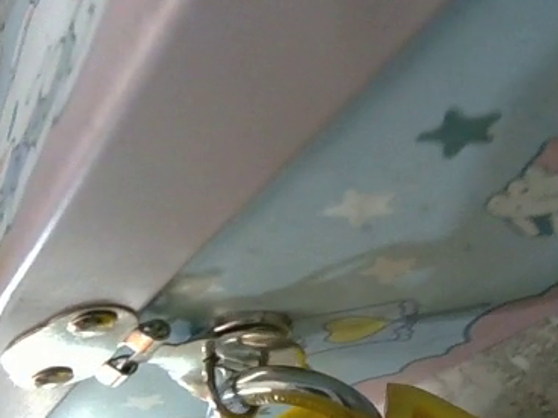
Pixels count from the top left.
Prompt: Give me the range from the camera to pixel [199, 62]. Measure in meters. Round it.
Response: roughly 0.05 m

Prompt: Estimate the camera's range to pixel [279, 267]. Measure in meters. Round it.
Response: roughly 0.07 m

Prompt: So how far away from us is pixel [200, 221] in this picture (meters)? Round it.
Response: roughly 0.07 m

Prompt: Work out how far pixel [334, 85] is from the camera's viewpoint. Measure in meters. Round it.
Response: roughly 0.05 m

